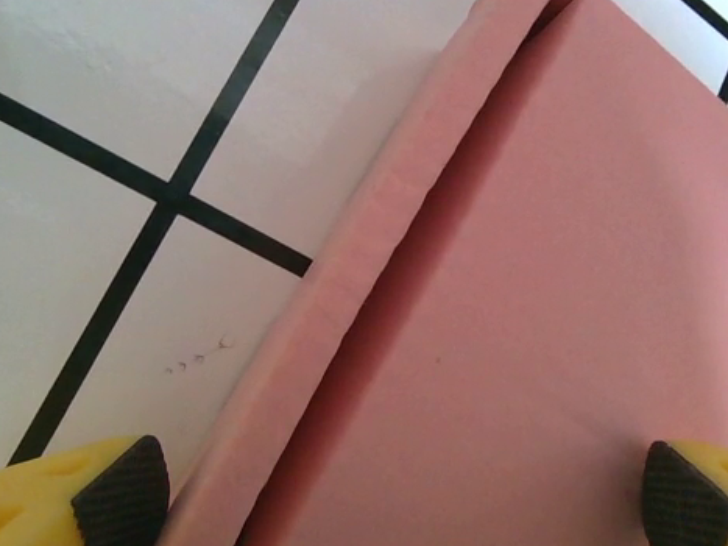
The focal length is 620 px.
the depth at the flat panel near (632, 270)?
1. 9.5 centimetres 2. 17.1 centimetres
1
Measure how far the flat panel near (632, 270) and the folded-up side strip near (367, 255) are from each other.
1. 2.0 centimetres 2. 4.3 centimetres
2
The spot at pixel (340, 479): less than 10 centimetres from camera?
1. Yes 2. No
1
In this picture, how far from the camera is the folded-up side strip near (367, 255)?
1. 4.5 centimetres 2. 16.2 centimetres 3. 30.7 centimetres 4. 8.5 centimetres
4
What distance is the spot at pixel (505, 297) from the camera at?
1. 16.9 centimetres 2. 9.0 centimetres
2
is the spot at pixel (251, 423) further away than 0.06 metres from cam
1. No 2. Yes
2
